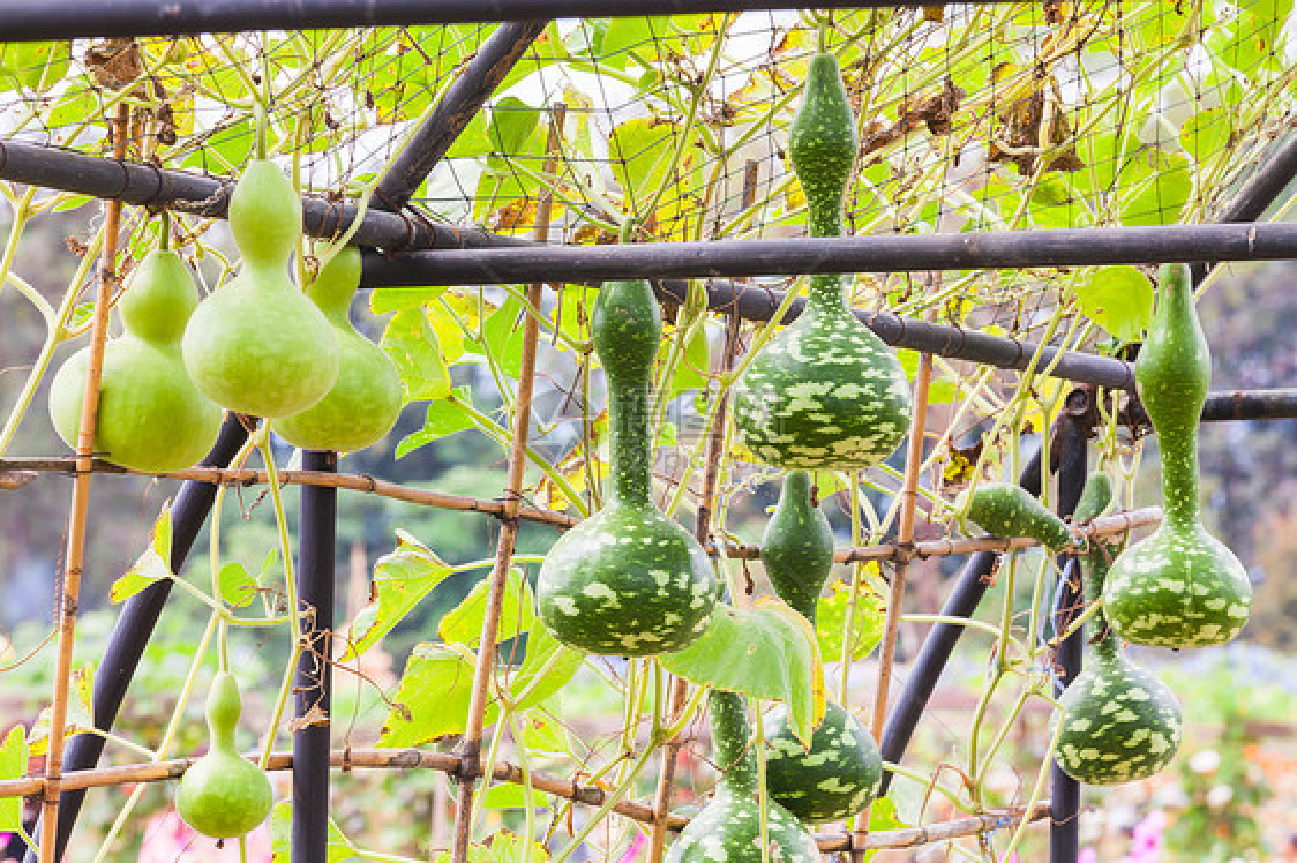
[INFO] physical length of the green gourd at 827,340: 0.38 meters.
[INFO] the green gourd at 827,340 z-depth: 1.80 meters.
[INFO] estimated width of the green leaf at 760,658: 0.12 meters.
